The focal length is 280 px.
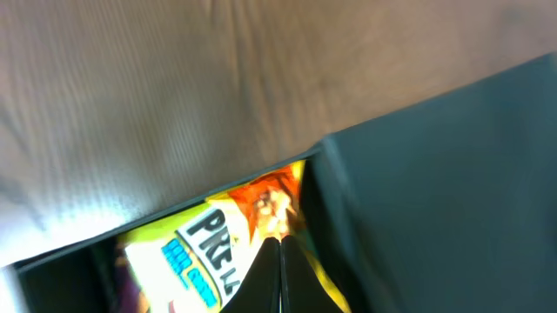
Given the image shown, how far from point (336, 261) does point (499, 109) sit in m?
0.194

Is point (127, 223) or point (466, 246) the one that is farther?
point (127, 223)

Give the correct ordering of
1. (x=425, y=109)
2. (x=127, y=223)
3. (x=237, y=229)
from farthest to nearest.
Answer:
(x=127, y=223)
(x=425, y=109)
(x=237, y=229)

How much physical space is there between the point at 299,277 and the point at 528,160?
267 millimetres

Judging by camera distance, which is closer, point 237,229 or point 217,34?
point 237,229

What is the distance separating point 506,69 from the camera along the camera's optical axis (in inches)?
9.56

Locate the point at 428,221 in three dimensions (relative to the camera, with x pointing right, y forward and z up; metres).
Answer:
(0.092, 0.169, -0.040)

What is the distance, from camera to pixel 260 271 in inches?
2.78

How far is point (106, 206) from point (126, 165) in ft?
0.120

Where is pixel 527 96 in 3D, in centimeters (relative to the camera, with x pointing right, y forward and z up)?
(21.7, 24.1, 5.1)

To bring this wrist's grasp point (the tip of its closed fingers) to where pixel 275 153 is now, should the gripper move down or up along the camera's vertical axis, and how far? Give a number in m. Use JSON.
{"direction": "up", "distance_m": 0.036}

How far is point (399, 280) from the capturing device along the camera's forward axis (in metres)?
0.151

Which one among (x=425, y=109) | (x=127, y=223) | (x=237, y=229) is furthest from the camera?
(x=127, y=223)

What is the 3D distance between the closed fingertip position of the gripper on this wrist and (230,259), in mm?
109

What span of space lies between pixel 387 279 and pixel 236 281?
0.098 m

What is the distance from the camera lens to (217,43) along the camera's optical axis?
0.241 metres

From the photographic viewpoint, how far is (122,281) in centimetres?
19.3

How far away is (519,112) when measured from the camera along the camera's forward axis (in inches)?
9.42

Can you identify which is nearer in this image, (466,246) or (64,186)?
(466,246)

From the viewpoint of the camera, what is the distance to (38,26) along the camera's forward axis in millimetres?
241

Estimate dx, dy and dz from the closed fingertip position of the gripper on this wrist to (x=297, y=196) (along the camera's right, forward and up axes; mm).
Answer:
(13, 74, 10)

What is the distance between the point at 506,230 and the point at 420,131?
0.320 ft

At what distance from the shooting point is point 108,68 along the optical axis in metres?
0.238

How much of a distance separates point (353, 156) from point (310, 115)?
8.8cm

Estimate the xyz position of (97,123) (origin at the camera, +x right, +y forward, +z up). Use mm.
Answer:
(-149, 234, 27)

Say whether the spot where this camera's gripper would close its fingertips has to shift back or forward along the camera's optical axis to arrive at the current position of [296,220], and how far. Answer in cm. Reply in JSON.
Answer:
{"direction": "forward", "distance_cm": 7.5}

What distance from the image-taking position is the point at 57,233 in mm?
226
